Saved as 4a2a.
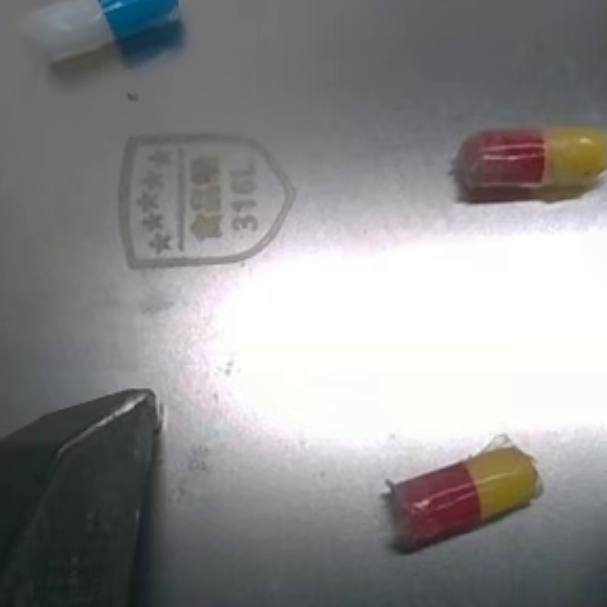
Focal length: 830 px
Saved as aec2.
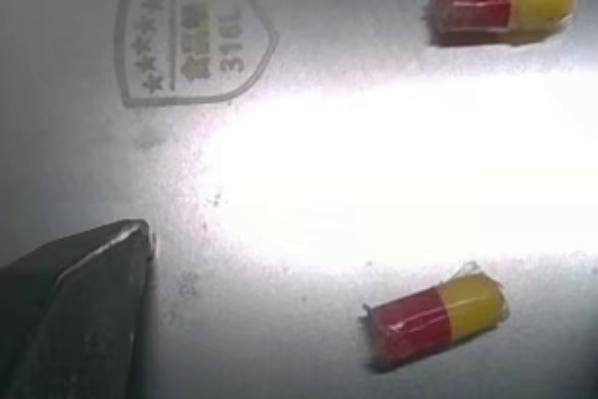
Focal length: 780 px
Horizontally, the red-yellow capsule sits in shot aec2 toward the right.
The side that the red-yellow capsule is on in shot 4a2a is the right.
